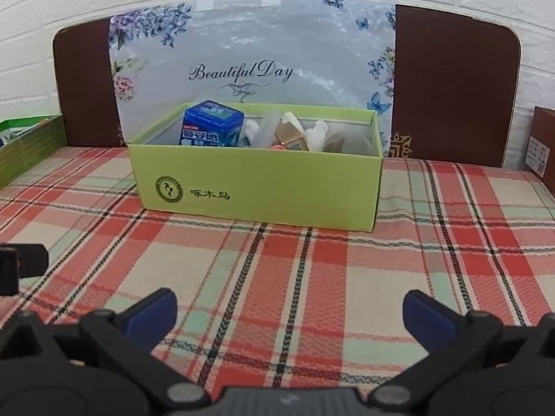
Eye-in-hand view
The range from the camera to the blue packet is 14 in.
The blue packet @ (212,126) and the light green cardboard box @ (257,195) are 3 in apart.
